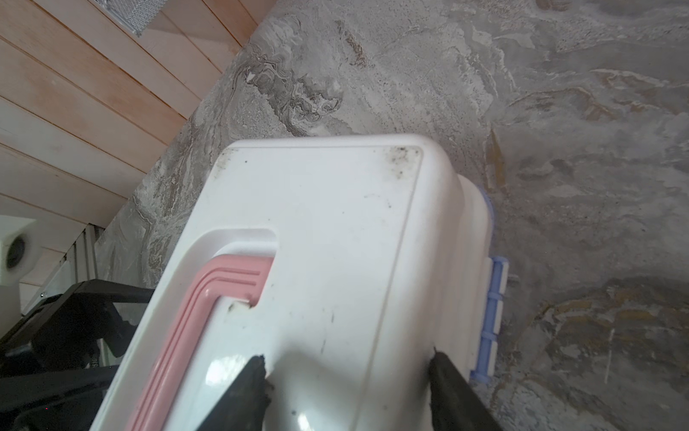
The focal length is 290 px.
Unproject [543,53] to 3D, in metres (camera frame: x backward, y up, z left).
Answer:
(-0.231, 0.123, -0.161)

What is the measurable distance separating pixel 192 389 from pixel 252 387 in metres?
0.059

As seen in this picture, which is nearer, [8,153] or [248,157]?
[248,157]

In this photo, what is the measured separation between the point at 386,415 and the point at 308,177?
0.275ft

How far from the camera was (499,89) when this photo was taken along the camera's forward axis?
0.239 m

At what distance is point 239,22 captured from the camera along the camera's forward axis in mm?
582

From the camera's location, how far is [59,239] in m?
0.560

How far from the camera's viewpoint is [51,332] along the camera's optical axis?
19.6cm

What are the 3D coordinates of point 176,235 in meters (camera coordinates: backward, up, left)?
(-0.398, -0.026, 0.234)

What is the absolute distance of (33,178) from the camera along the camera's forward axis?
1.626ft

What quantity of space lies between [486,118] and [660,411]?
0.623 feet

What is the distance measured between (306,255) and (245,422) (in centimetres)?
5.0

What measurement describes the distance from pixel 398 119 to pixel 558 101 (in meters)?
0.127

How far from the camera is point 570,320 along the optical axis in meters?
0.163

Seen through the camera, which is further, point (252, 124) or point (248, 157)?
point (252, 124)

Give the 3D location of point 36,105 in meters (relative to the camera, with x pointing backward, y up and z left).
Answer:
(-0.456, 0.169, 0.502)

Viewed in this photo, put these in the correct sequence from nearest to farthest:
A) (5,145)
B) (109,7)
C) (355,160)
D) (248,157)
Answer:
1. (355,160)
2. (248,157)
3. (109,7)
4. (5,145)

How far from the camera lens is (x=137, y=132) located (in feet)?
1.836

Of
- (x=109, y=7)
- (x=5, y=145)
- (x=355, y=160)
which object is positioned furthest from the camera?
(x=5, y=145)

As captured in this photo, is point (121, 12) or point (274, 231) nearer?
point (274, 231)

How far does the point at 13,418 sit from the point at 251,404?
17.2 centimetres

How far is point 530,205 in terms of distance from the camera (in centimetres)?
19.5

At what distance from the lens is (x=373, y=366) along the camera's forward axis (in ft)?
0.268
